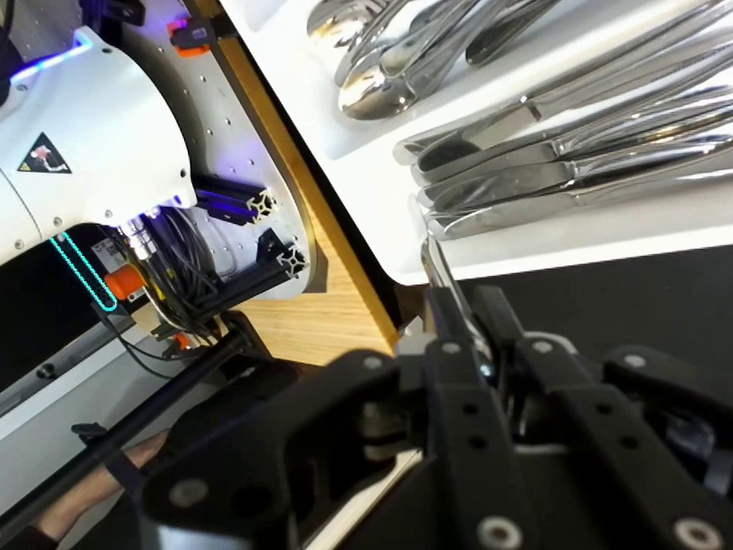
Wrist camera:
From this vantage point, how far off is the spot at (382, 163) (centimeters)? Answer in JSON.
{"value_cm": 38.3}

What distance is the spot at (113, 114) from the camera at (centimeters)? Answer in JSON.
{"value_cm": 47.2}

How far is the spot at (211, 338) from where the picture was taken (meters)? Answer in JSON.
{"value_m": 0.923}

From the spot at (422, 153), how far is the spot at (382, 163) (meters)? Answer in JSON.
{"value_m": 0.037}

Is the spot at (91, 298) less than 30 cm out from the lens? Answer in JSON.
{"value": false}

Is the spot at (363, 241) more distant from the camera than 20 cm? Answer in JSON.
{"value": true}

